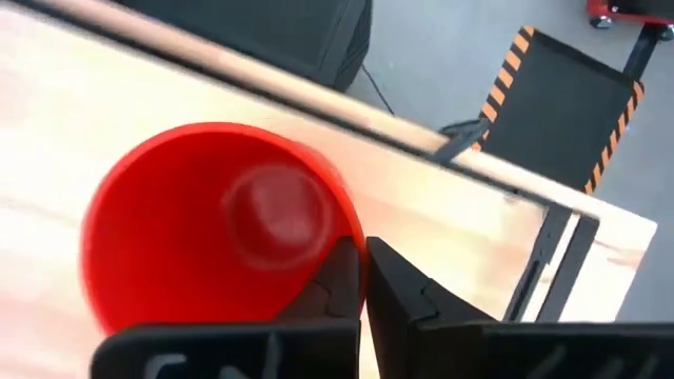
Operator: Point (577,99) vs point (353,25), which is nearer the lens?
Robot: point (353,25)
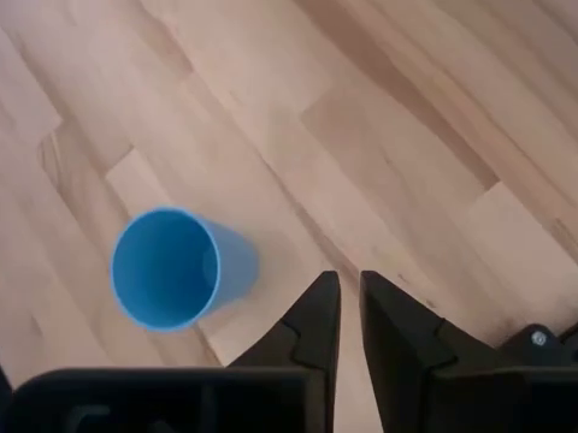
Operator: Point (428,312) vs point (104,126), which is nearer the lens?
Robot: point (428,312)
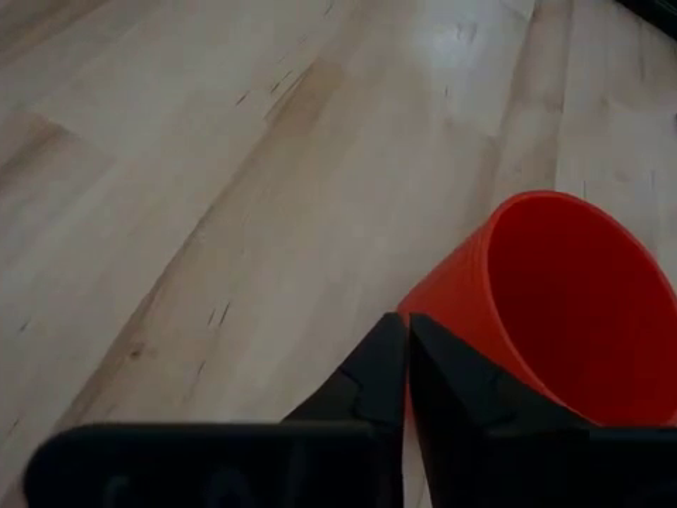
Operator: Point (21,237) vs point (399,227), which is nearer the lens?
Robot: point (21,237)
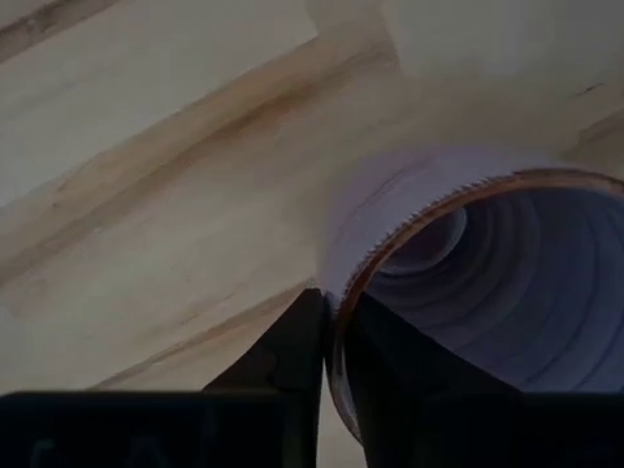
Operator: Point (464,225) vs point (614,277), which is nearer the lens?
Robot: point (614,277)
